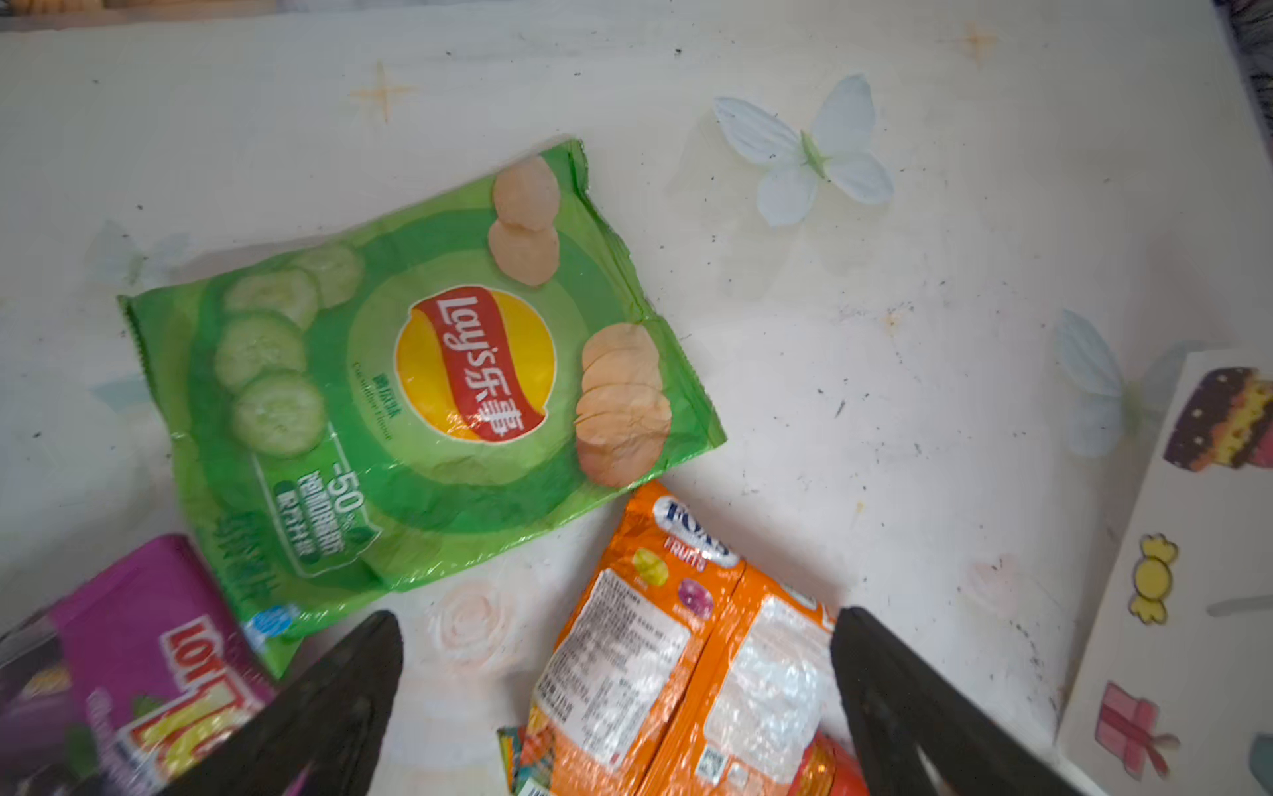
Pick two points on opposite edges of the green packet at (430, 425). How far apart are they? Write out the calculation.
True size ≈ 16.5 cm
Edges: (336, 238), (495, 554)
Size in pixels = √((495 - 336)² + (554 - 238)²) = 354 px
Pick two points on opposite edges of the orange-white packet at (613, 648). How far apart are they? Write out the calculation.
True size ≈ 5.7 cm
Edges: (566, 625), (686, 684)
Size in pixels = √((686 - 566)² + (684 - 625)²) = 134 px
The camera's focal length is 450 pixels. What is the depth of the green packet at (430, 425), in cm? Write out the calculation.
Depth = focal length × true size / size in pixels = 450 × 16.5 / 354 = 21.0 cm
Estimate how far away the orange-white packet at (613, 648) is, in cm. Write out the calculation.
Depth = focal length × true size / size in pixels = 450 × 5.7 / 134 = 19.1 cm
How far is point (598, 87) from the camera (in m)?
0.265
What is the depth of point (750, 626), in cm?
19.7
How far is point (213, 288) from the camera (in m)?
0.202
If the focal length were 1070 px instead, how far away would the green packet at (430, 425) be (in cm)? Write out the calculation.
Depth = focal length × true size / size in pixels = 1070 × 16.5 / 354 = 49.9 cm
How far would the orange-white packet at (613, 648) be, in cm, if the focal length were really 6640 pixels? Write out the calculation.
Depth = focal length × true size / size in pixels = 6640 × 5.7 / 134 = 282.4 cm
